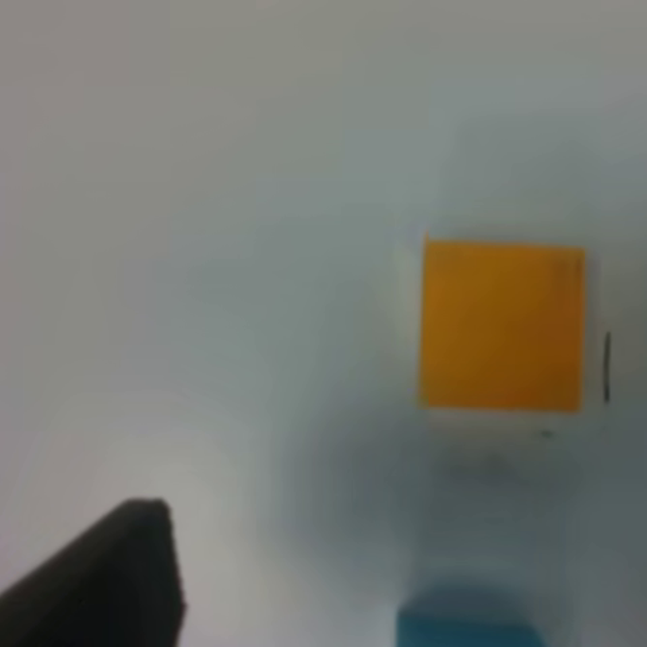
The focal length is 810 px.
<question>Any light blue cube in view? (yes/no)</question>
<answer>Yes</answer>
<question>Exercise: find the lateral displacement from the fingertips to the orange cube @ (504,324). Reply in plain English. Don't guess: give unknown if it isn't shown.</question>
<answer>14 mm to the right, roughly.</answer>
